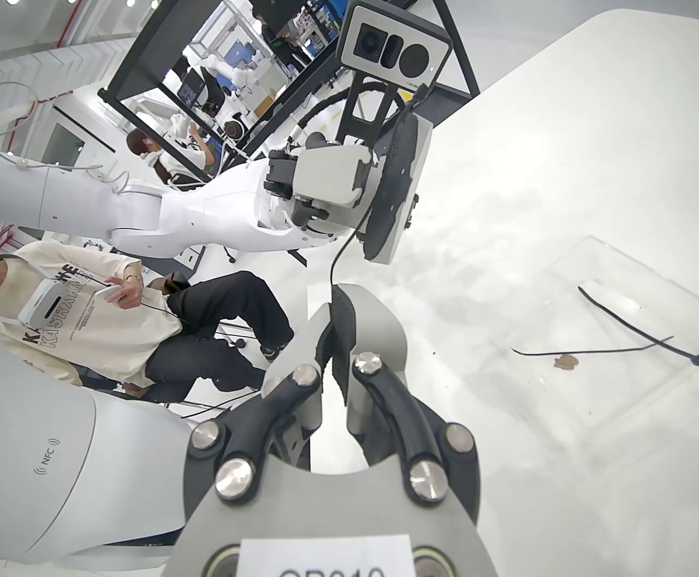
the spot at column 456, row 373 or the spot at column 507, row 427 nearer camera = the spot at column 507, row 427
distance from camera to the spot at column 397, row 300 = 29.8 centimetres
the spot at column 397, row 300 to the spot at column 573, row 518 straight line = 21.3 centimetres
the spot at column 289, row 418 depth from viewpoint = 7.4 centimetres
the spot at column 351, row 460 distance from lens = 23.7 centimetres
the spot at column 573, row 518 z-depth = 13.4 centimetres
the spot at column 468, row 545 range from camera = 4.5 centimetres
